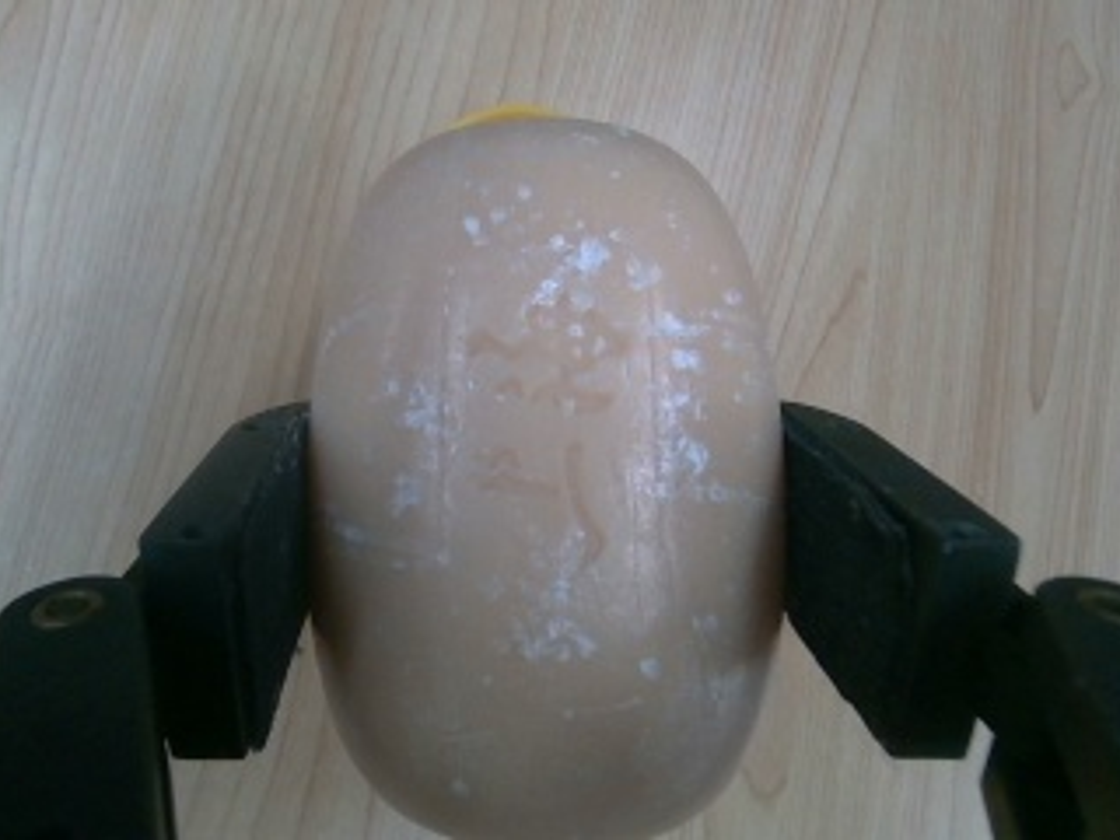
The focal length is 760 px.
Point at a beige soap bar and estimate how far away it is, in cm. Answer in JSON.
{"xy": [547, 453], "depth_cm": 7.2}
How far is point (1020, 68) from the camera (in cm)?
22.6
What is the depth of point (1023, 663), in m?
0.07
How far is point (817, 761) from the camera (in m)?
0.19
